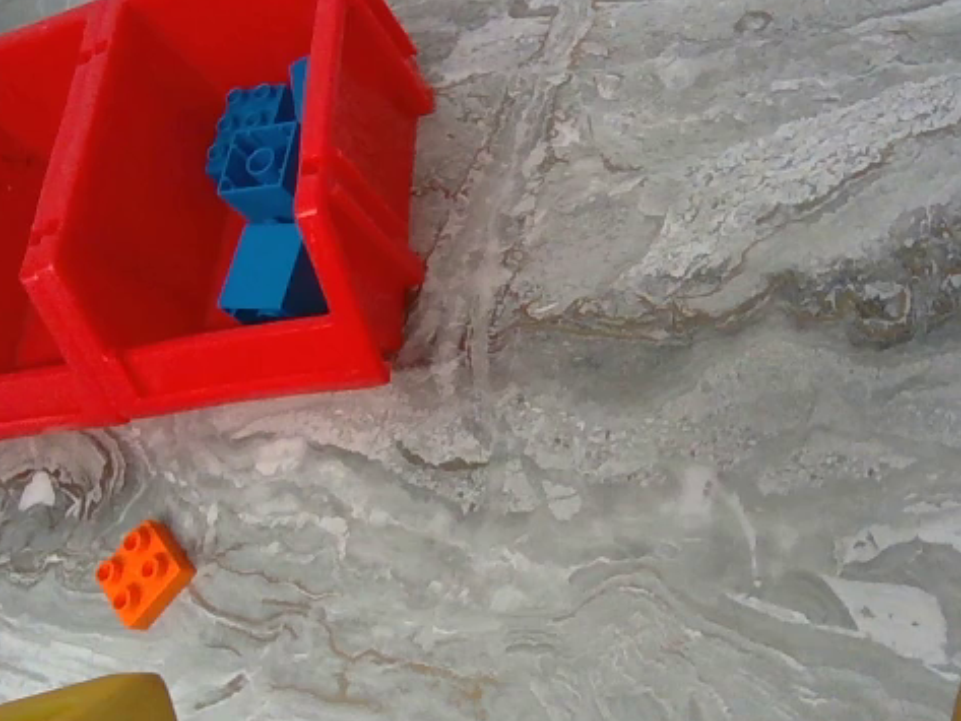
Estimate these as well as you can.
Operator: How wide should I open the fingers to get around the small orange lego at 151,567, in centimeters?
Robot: About 3.4 cm
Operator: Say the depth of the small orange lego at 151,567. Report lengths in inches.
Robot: About 12.3 in
